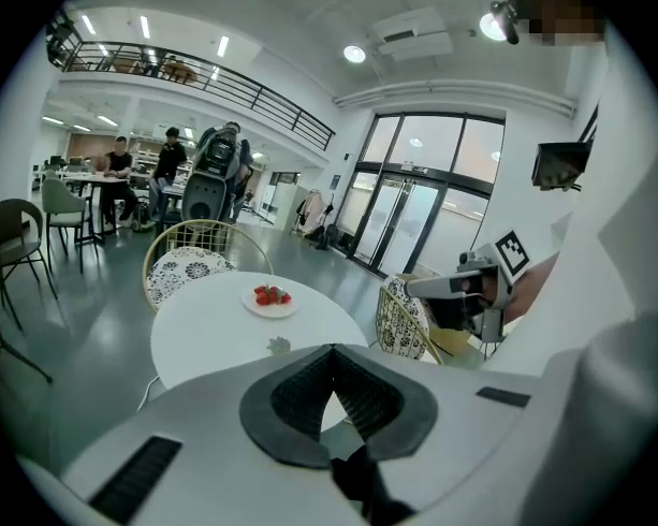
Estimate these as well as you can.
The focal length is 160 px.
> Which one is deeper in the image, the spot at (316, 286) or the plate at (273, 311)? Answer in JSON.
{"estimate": "spot at (316, 286)"}
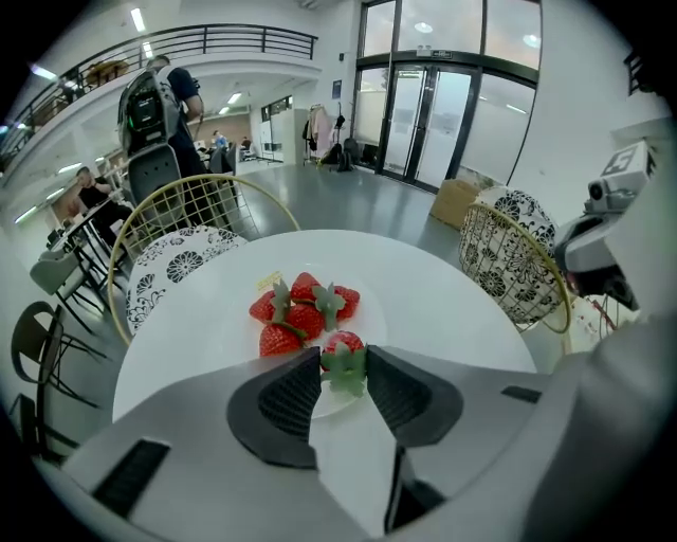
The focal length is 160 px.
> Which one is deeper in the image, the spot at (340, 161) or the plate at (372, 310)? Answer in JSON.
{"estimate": "spot at (340, 161)"}
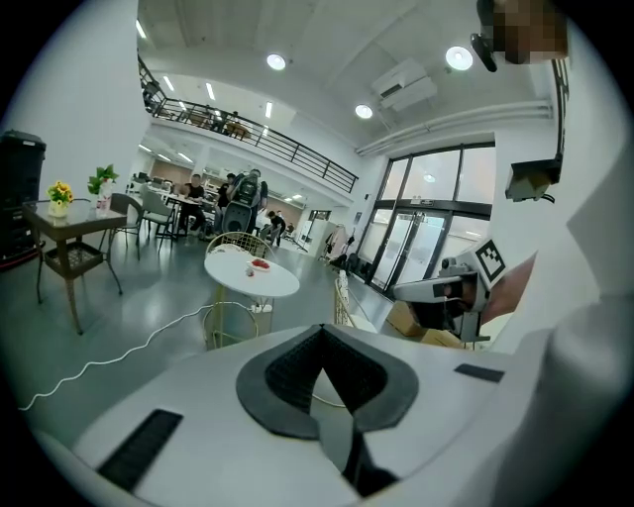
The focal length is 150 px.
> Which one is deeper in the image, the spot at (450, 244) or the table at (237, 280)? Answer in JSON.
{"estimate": "spot at (450, 244)"}
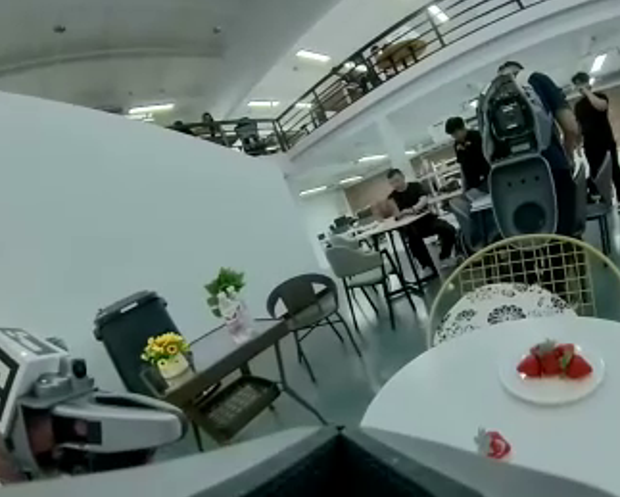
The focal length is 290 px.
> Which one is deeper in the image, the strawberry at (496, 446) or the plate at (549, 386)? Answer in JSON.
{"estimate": "plate"}
